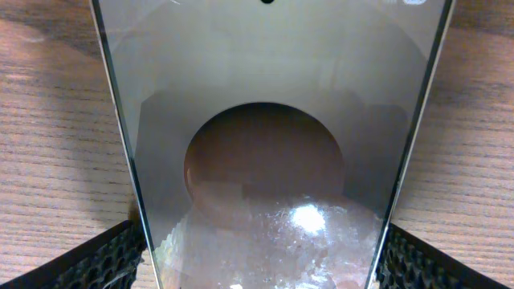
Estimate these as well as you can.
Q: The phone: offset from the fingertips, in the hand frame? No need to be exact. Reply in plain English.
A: Looks like 4mm to the right, 56mm up and 5mm back.
